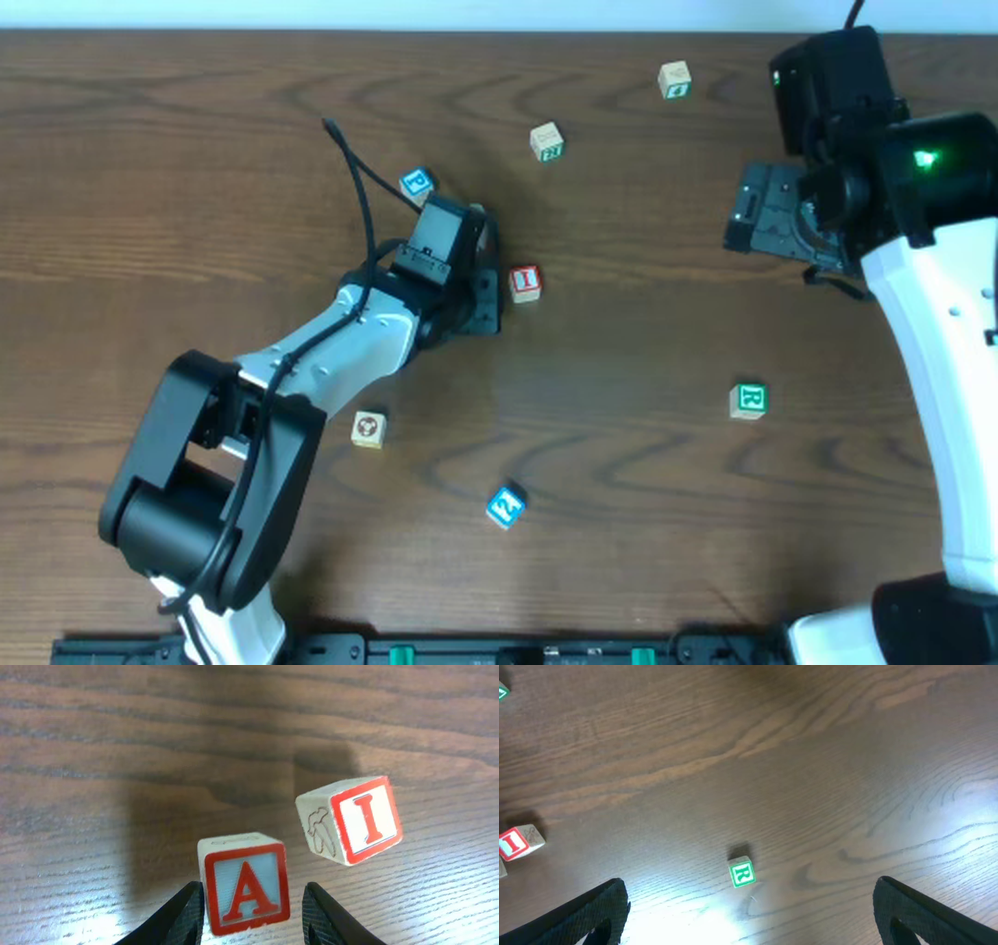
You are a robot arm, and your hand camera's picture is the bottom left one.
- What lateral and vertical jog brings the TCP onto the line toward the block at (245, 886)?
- Left 0.0 inches; up 0.4 inches
